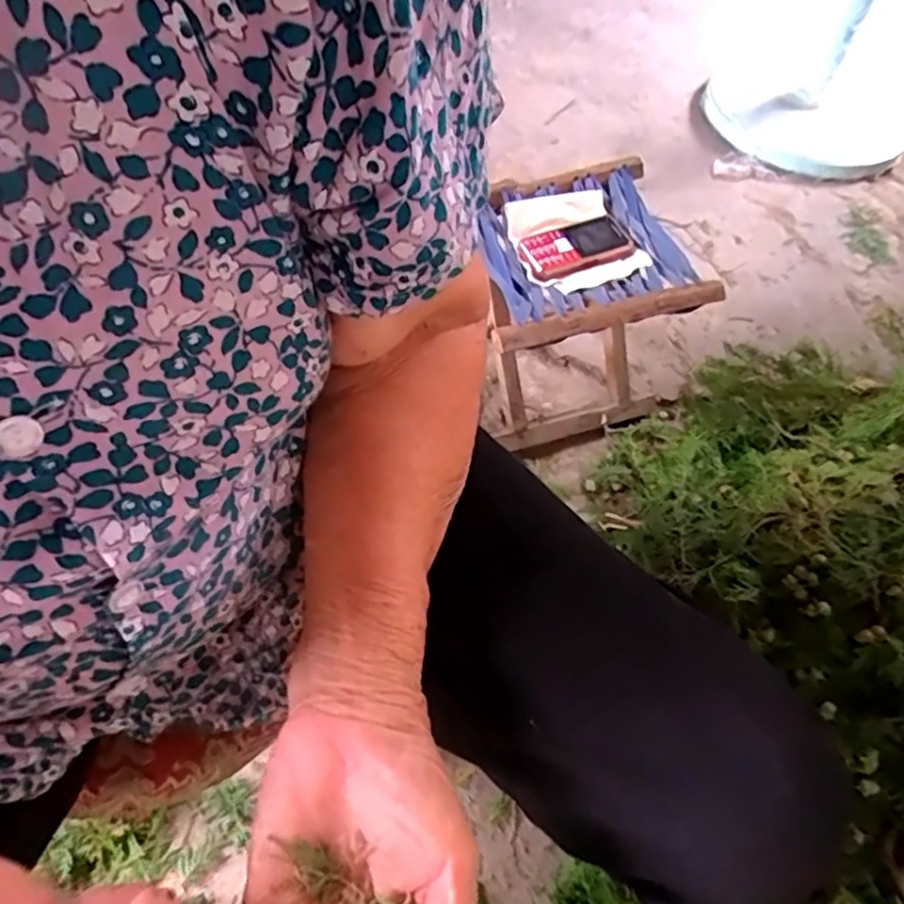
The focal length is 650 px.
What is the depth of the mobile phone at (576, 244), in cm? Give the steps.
Opposite edges: (523, 262), (626, 235)
Physical span across the line of sight: about 11.8 cm
Span in pixels = sqrt((626 - 523)^2 + (262 - 235)^2) = 106 px
Distance = focal length * physical span / span in pixels = 650 * 11.8 / 106 = 72.4 cm
